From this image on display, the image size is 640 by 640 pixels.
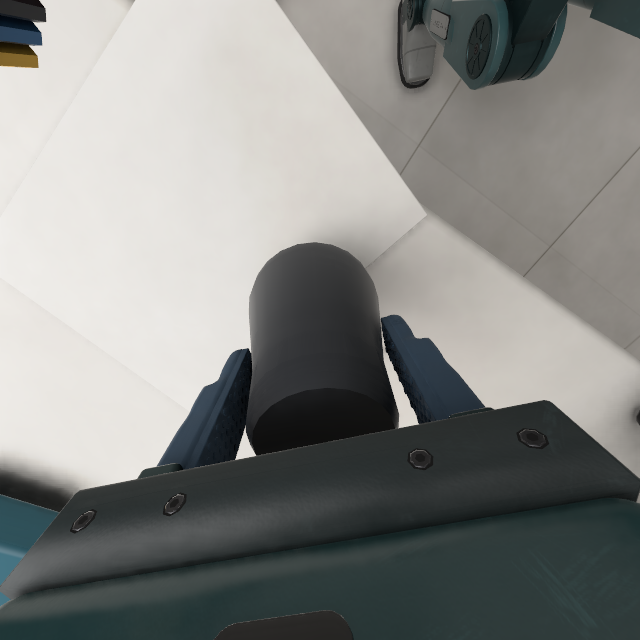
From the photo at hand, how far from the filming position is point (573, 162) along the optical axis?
902 millimetres

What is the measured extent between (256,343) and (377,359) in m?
0.054

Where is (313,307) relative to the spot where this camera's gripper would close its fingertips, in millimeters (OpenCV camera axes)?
(-2, -21, -31)

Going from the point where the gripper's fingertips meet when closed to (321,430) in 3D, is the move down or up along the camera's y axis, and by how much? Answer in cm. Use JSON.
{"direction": "down", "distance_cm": 2.2}

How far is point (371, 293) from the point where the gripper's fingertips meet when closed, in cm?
4.3

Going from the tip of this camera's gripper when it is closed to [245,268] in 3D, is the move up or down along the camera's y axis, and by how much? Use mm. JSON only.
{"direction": "up", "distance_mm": 58}

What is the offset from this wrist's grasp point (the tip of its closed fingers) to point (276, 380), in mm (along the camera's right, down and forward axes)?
(-13, 4, -59)

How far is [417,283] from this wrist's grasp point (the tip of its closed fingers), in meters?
0.133

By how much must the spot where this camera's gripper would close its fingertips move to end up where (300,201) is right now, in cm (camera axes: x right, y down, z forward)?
(-1.4, -10.5, 6.2)

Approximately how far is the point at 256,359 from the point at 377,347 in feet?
0.169

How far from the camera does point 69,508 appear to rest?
64 mm

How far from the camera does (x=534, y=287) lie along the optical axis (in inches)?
9.86

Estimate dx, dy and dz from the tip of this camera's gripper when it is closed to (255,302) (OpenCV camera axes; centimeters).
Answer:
(-3.4, -2.5, 0.2)

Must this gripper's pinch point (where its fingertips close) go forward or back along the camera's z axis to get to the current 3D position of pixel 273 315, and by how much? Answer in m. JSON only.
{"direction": "back", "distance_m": 0.025}

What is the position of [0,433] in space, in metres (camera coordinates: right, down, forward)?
(-0.342, 0.121, 0.303)

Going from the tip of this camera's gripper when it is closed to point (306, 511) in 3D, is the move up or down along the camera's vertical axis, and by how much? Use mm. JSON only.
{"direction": "down", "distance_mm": 19}

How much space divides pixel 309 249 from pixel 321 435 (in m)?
0.103

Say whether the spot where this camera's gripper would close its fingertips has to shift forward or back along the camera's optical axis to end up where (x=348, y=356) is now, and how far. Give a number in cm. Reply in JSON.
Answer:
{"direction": "back", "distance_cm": 5.4}

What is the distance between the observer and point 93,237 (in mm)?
222

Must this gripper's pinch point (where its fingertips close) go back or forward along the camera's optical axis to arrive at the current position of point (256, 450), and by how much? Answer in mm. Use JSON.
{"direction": "back", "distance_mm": 52}
